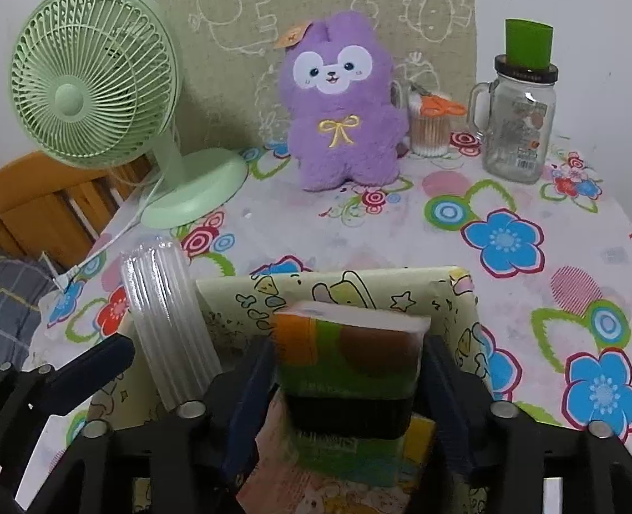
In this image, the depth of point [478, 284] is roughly 26 centimeters.
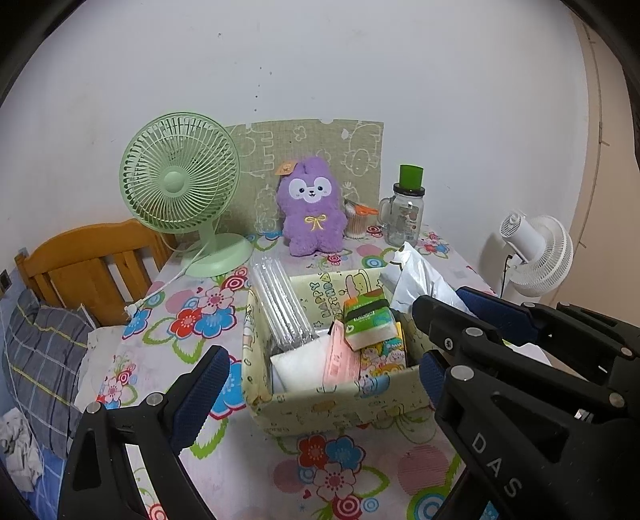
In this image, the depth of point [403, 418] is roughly 23 centimeters.
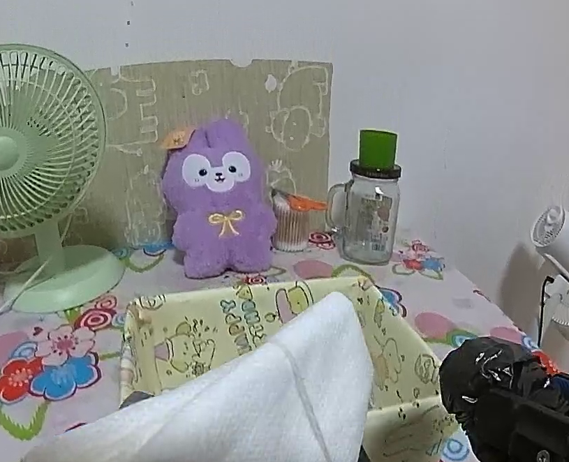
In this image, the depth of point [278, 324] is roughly 34 centimeters.
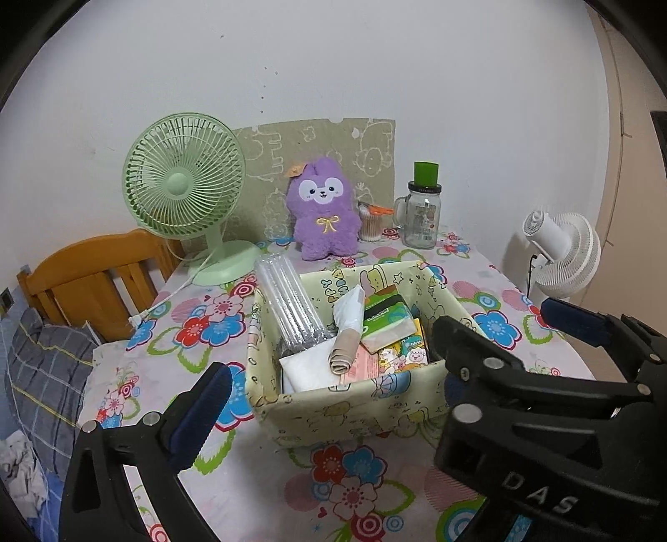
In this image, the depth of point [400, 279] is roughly 30 centimeters.
